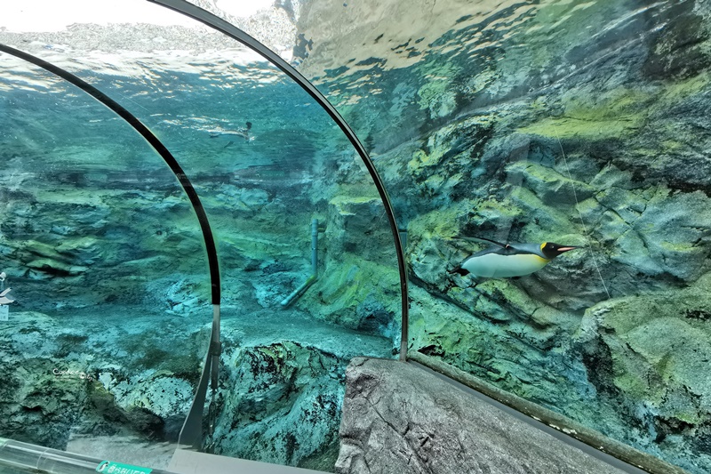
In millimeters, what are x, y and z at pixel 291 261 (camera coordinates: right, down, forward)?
(-947, 358, 4000)

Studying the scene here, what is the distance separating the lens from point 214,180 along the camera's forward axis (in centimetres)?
382

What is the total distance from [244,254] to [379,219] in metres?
2.06

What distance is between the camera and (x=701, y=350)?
1537mm

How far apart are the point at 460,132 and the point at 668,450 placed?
2.79 m

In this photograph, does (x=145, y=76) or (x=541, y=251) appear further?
(x=145, y=76)

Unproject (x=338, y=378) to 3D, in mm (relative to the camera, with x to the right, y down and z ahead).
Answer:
(-205, 1672, 3176)

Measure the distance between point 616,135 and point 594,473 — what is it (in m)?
2.12

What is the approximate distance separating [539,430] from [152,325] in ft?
14.0

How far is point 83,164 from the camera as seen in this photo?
365cm

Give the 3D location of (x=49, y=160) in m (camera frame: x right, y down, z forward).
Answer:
(-4.05, -1.01, 3.55)

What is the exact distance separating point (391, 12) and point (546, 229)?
2.46m

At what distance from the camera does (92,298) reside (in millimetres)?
3627

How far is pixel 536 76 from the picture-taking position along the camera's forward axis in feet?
7.80

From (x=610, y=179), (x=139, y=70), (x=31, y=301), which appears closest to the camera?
(x=610, y=179)

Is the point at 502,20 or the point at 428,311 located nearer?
the point at 502,20

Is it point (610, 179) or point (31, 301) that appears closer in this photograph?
point (610, 179)

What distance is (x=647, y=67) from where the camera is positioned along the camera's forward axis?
1.81 meters

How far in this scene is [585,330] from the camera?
6.62 feet

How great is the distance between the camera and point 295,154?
152 inches

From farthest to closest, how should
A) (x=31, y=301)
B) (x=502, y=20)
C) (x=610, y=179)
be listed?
(x=31, y=301), (x=502, y=20), (x=610, y=179)

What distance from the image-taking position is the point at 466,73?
2.75 meters

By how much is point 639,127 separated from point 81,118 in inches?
234
